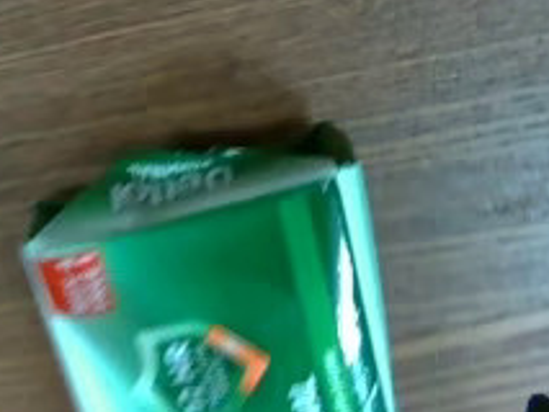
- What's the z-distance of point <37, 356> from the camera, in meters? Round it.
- Approximately 0.17 m.
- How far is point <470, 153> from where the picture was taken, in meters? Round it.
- 0.16 m.
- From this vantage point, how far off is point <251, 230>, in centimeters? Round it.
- It's 13 cm away.
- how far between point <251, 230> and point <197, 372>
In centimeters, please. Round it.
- My estimate is 3 cm.
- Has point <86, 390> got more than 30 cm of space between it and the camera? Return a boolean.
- false
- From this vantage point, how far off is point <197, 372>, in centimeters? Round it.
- Roughly 14 cm from the viewpoint.
